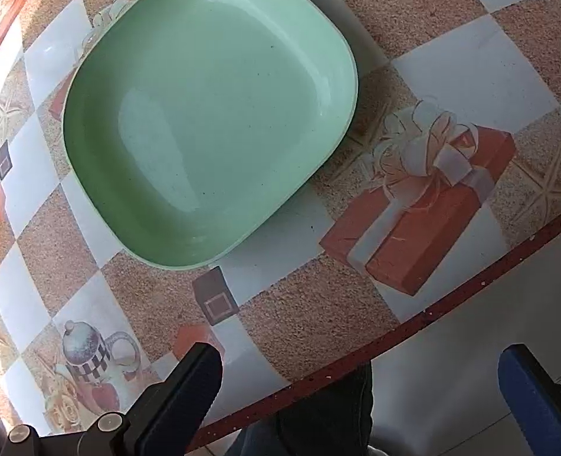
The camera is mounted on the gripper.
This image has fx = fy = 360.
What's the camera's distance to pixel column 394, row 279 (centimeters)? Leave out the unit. 18.5
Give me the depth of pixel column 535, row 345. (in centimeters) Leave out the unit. 72.3
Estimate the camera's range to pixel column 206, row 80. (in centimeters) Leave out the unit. 19.7
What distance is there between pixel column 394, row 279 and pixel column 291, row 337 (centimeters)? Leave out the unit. 6.5
